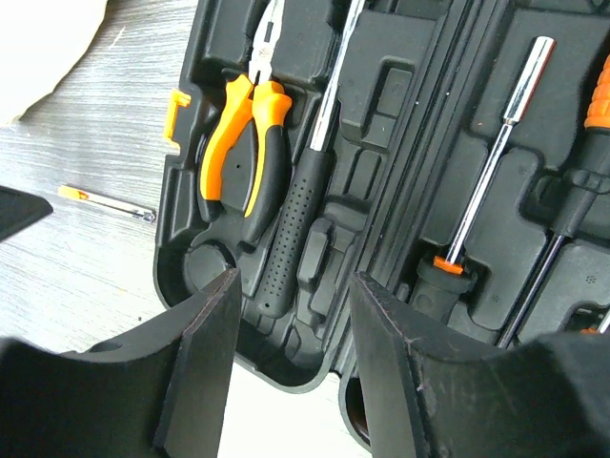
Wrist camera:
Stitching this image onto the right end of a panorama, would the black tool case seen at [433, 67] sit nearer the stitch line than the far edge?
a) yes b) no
b

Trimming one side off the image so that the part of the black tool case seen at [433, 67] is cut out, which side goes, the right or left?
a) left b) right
b

